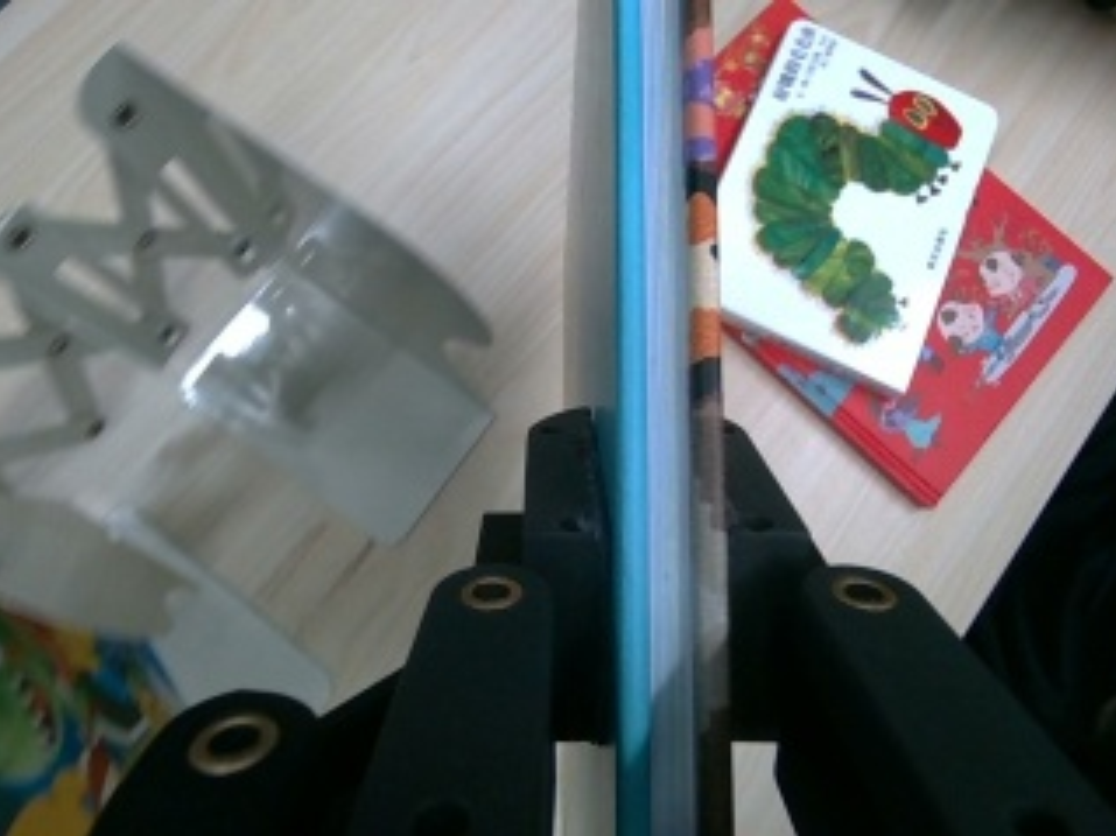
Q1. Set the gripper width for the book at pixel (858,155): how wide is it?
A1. 12.6 cm

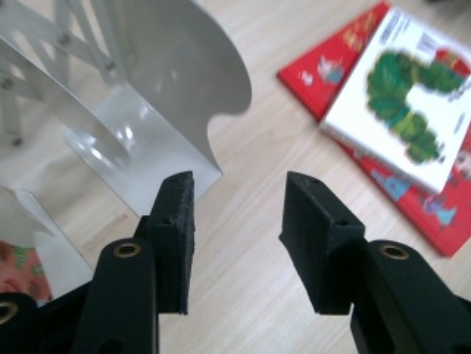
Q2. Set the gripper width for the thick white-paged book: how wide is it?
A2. 12.6 cm

